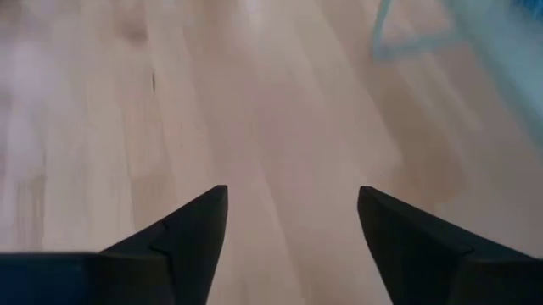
far object pixel [403, 112] vs pixel [449, 239]	Pixel [403, 112]
closer to camera (pixel [153, 52] vs pixel [108, 173])	Pixel [108, 173]
depth at pixel [322, 130]	29.9 cm
camera range to pixel [314, 100]	31.5 cm
